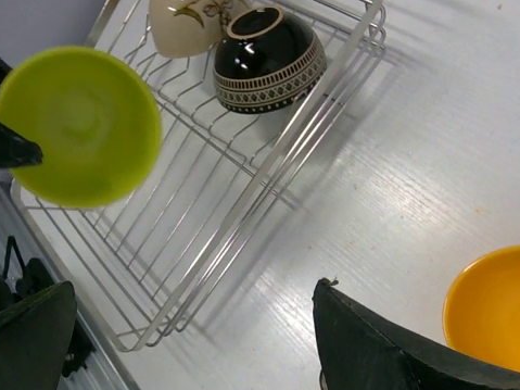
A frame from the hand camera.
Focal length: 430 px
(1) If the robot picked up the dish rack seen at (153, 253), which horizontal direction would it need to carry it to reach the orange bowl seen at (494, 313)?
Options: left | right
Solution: right
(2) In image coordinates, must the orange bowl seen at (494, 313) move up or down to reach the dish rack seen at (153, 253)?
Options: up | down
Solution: up
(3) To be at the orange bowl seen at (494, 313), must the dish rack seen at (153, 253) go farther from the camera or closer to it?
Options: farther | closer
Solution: closer
